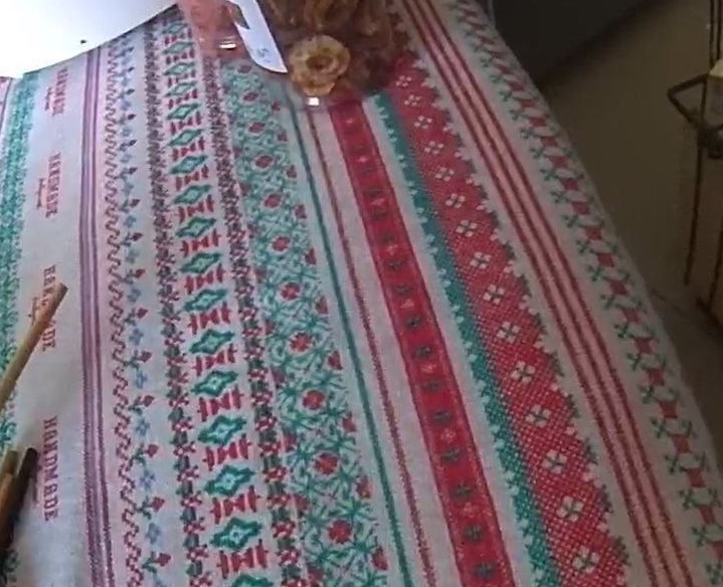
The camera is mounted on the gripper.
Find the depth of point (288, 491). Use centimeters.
21.7 cm

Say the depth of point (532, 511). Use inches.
7.6 in

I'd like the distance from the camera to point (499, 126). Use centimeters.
28.1 cm

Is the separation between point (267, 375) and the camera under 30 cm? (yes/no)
yes

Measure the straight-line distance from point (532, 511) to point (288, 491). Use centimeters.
7.3 cm

